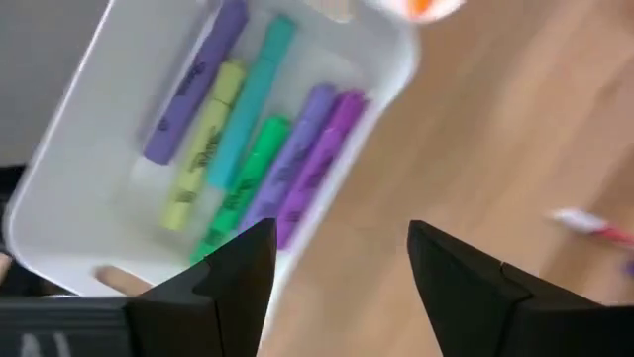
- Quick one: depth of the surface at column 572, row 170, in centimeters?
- roughly 23.1 centimeters
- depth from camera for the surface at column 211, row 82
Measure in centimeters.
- roughly 20.5 centimeters
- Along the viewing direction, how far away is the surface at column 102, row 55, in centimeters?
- roughly 15.0 centimeters
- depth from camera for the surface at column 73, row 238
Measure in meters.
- roughly 0.174 meters
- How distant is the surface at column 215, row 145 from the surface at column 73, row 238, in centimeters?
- roughly 9.3 centimeters
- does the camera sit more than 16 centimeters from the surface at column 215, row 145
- yes
